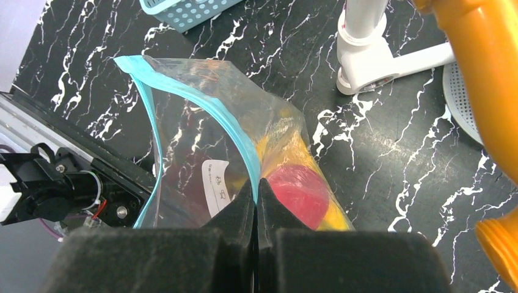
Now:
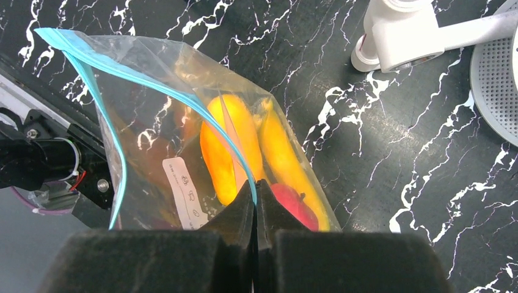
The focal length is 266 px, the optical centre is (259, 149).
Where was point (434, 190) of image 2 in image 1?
[426, 197]
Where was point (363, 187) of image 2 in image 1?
[360, 198]
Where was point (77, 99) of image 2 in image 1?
[99, 136]
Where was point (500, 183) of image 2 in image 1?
[486, 186]
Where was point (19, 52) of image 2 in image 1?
[52, 99]
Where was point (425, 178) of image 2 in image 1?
[416, 186]
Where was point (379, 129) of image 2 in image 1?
[368, 144]
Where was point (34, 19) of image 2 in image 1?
[65, 71]
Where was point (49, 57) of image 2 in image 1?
[77, 102]
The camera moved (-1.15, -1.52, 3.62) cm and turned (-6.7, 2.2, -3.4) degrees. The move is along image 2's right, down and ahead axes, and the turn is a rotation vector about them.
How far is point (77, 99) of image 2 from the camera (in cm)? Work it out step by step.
Match in image 1: (99, 136)
Lens distortion: small
Corrected for the turn = (99, 136) rotated by (6.7, -2.2, 3.4) degrees = (84, 94)
Disparity in x = 84 - 77 = 7 px, too small to triangulate
Depth by eye: about 40.7 cm
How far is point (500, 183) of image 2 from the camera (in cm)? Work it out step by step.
Match in image 1: (486, 186)
Lens distortion: small
Corrected for the turn = (486, 186) rotated by (6.7, -2.2, 3.4) degrees = (465, 167)
Disparity in x = 465 - 500 = -35 px
Pixels from centre = 465 - 259 = 206 px
Depth = (focal length * move right - pixels from centre * move ahead) / disparity = (266 * (-1.15) - 206 * 3.62) / (-35) = (-305.9 - 745.72) / (-35) = -1051.62 / (-35) = 30.0 cm
